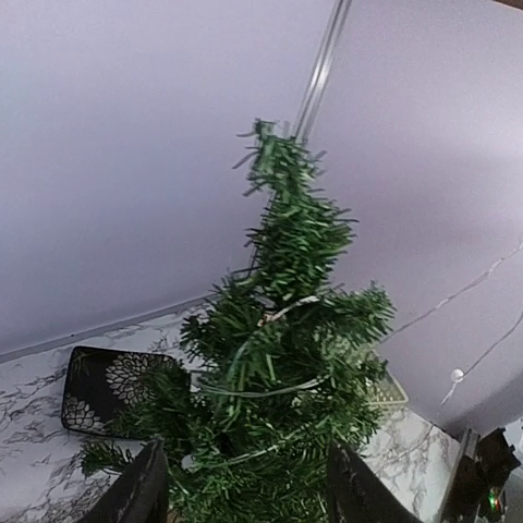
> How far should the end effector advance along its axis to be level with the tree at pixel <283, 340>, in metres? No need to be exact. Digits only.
0.11
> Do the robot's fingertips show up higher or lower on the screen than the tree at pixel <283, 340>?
lower
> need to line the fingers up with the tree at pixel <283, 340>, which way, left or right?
right
